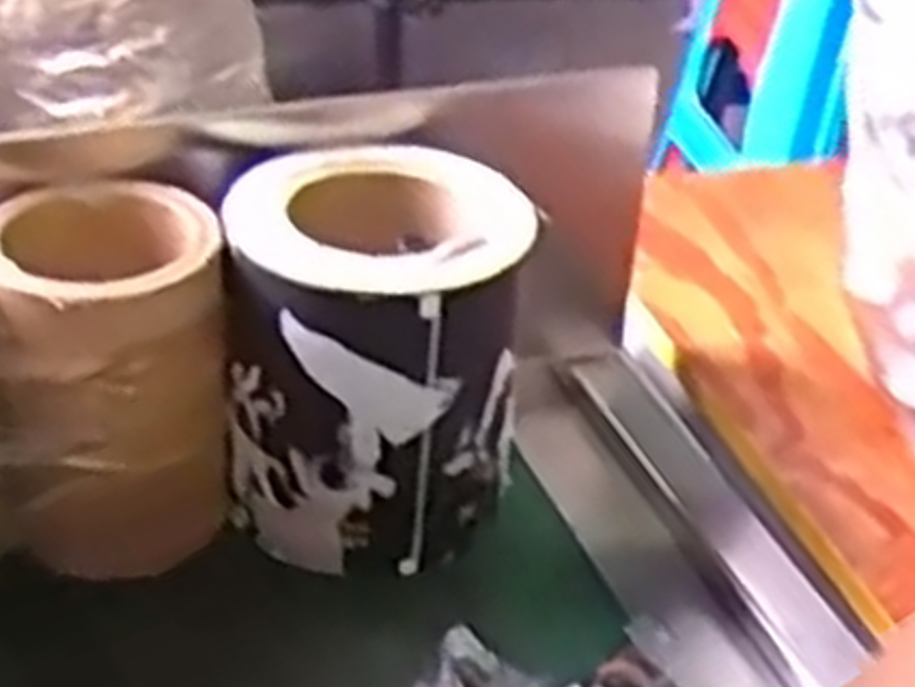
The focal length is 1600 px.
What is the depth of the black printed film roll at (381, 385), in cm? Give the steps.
Edge pixels: (403, 144), (403, 576)
Actual span ~ 18.0 cm
Span in pixels = 576 - 144 = 432 px
Distance from the camera = focal length * actual span / span in pixels = 1600 * 18.0 / 432 = 66.7 cm
